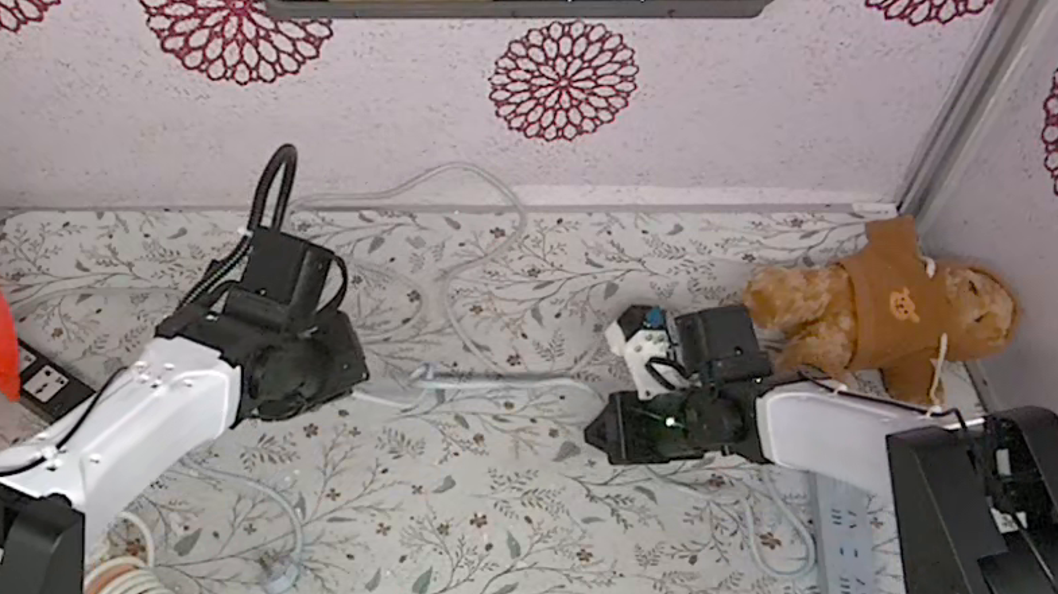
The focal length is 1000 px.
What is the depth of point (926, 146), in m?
1.20
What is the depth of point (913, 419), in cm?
60.5
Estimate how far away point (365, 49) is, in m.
1.11
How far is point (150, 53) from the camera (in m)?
1.11
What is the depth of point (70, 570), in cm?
49.0
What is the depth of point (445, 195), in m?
1.27
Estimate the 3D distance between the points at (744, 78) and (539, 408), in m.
0.45
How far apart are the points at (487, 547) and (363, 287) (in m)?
0.35
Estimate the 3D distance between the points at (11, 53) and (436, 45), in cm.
46.8
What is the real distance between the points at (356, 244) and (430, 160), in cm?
14.0
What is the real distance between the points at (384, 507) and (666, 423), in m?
0.29
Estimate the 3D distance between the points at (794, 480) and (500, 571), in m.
0.32
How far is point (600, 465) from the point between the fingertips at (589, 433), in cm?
3.8
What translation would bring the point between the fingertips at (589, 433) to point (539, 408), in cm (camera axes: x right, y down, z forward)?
-4.3, -1.9, 5.1
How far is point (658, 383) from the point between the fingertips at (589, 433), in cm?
11.3
